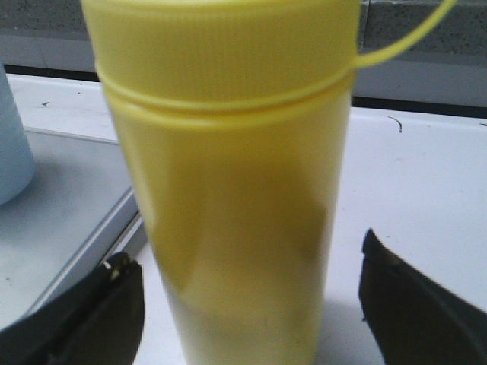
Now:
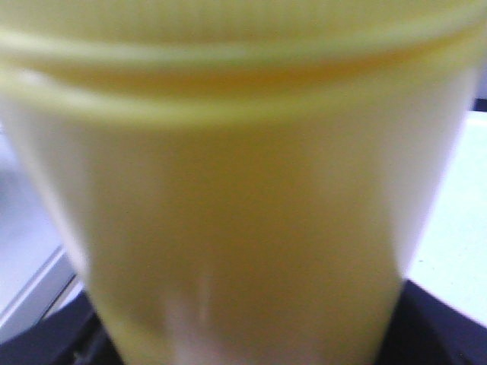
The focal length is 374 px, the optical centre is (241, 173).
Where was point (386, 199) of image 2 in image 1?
[332, 171]
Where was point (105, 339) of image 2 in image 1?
on the gripper
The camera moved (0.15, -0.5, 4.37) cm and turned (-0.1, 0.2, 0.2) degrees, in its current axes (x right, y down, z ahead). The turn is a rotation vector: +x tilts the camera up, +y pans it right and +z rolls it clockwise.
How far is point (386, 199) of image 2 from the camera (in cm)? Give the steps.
In image 1: (332, 171)
Lens distortion: small
Corrected for the turn = (332, 171) rotated by (0.1, -0.2, -0.2) degrees = (331, 170)
Parallax in x = 331 - 386 = -55 px
Pixels from centre = 331 - 241 = 90 px
Depth = (focal length · move right - pixels from centre · move ahead) / parallax = (374 · 0.15 - 90 · 4.37) / (-55) = (56.1 - 393.3) / (-55) = -337.2 / (-55) = 6.1 cm
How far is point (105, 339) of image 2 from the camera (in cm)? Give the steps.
In image 1: it moves with the camera, so can't triangulate
Depth by eye ≈ 6.6 cm
